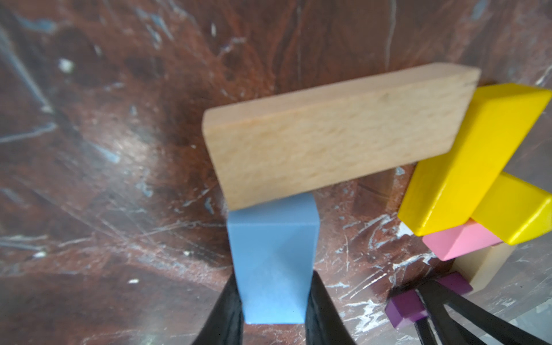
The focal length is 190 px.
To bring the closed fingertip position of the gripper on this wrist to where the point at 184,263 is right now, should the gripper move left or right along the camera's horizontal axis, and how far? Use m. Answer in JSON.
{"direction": "left", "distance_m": 0.039}

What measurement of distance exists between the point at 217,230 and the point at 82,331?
8.4cm

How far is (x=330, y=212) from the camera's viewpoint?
9.0 cm

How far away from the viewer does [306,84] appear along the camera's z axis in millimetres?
57

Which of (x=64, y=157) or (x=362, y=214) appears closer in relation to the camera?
(x=64, y=157)

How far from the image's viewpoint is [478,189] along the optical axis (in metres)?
0.082

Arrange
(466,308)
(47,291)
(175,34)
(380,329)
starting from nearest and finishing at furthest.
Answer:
(175,34), (47,291), (466,308), (380,329)

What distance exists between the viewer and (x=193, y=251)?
82 mm

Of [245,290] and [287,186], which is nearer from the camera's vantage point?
[287,186]

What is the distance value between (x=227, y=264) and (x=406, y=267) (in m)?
0.130

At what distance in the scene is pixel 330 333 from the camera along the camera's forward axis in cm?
6.0

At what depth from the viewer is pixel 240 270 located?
0.234 feet

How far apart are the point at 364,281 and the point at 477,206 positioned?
0.258 ft

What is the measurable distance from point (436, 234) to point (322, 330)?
0.093 meters

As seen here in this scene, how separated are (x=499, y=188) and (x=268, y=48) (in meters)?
0.110

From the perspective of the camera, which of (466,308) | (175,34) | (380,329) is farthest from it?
(380,329)

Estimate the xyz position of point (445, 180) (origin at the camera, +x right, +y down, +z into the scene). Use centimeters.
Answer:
(6.6, 0.3, 7.5)

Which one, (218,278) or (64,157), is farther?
(218,278)

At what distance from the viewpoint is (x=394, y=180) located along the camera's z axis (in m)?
0.089

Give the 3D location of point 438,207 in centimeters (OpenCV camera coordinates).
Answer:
(6.9, 1.4, 8.2)

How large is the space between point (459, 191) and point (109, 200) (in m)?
0.130

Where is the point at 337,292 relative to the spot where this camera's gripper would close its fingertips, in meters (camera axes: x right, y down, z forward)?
(0.043, 0.027, 0.038)

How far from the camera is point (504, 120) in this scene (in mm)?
64

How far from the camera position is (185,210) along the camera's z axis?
0.070 meters

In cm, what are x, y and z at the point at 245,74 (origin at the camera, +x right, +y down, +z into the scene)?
(-0.8, -2.5, 5.2)

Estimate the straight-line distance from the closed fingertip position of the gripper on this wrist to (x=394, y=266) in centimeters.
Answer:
9.2

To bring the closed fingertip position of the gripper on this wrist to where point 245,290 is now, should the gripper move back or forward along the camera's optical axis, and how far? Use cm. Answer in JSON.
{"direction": "back", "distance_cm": 1.8}
